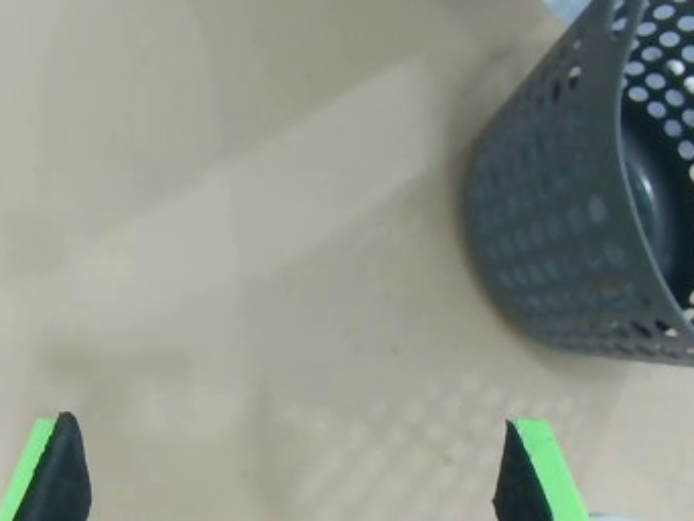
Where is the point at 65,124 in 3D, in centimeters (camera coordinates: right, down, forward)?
(-17.4, -8.4, 42.7)

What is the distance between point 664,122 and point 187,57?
1.159ft

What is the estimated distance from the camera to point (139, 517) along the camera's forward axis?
403mm

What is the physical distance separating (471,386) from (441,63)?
22.9cm

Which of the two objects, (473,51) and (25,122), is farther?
(473,51)

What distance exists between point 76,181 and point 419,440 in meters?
0.27

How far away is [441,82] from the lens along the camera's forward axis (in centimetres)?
51.4

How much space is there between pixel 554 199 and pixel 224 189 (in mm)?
202

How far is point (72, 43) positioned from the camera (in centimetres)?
43.7

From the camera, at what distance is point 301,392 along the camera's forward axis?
446 mm

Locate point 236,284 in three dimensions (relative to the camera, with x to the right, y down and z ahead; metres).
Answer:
(-0.067, 0.015, 0.444)

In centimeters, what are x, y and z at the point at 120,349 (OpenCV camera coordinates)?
(-13.2, 5.3, 41.6)

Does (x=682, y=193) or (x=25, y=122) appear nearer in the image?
(x=25, y=122)

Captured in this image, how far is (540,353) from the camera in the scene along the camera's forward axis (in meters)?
0.50

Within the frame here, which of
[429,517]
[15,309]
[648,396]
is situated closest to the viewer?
[15,309]

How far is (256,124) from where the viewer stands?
0.47m

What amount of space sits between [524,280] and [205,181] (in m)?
0.21

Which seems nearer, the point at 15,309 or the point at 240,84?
the point at 15,309

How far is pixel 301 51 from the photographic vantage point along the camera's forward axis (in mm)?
485

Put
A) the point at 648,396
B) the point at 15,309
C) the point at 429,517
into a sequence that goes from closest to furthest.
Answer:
the point at 15,309, the point at 429,517, the point at 648,396

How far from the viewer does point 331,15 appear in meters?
0.50

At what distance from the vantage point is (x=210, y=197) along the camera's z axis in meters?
0.45

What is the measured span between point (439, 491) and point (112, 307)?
238mm
